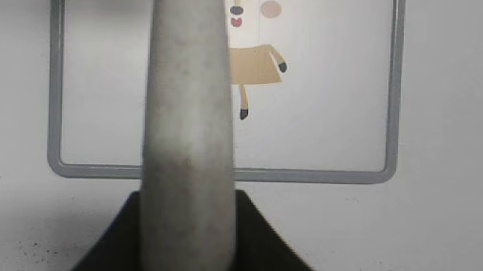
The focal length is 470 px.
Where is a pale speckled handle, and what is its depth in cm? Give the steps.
Position in the image: (188, 238)
Endpoints: (146, 115), (231, 115)
Size in pixels = 231 - 146 = 85 px
Actual size: about 1.6 cm
Depth = focal length * actual size / size in pixels = 470 * 1.6 / 85 = 8.8 cm
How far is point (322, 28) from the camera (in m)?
0.300
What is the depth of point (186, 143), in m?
0.082
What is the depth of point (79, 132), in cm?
29.0
